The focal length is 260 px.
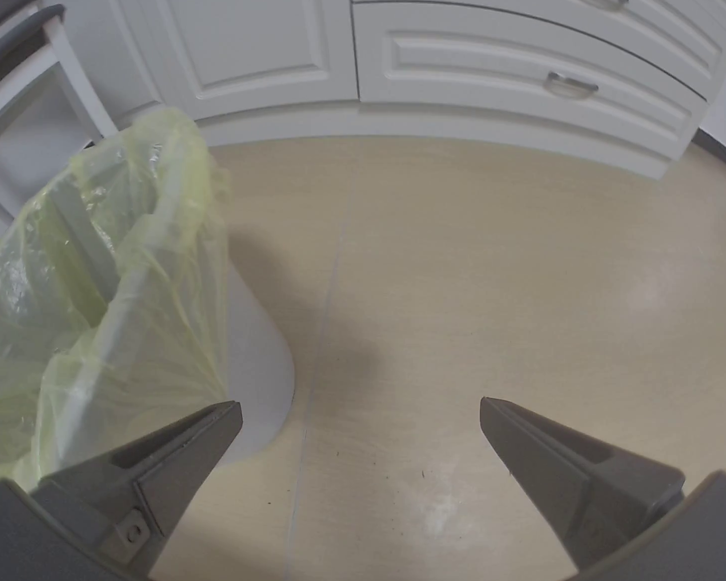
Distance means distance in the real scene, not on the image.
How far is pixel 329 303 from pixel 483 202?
29.4cm

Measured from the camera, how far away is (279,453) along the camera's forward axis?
0.239 m

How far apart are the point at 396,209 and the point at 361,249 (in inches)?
3.60

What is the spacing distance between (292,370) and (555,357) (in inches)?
12.02

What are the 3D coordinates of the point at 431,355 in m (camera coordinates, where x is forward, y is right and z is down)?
(0.280, 0.076, 0.072)

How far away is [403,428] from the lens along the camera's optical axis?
0.805ft

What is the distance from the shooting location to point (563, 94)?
0.333 m

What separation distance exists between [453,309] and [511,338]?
78mm

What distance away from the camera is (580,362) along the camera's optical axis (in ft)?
0.839

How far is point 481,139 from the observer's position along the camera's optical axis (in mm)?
470

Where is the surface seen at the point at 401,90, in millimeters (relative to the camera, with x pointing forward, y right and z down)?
(397, 73, -363)

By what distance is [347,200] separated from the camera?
0.406 metres

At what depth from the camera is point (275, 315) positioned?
32.0 cm

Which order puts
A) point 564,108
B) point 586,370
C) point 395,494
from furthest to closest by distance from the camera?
point 564,108, point 586,370, point 395,494

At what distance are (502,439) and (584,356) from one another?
288 mm

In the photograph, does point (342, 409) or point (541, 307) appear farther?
point (541, 307)

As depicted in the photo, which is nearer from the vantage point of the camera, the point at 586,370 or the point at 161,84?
the point at 586,370

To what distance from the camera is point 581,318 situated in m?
0.282

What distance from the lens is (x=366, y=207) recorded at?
1.300ft

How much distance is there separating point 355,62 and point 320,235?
0.323 metres

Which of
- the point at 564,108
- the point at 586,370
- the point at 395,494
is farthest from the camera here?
the point at 564,108

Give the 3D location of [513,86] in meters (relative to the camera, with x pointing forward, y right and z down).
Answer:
(0.350, 0.278, -0.362)

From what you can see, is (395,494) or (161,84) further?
(161,84)
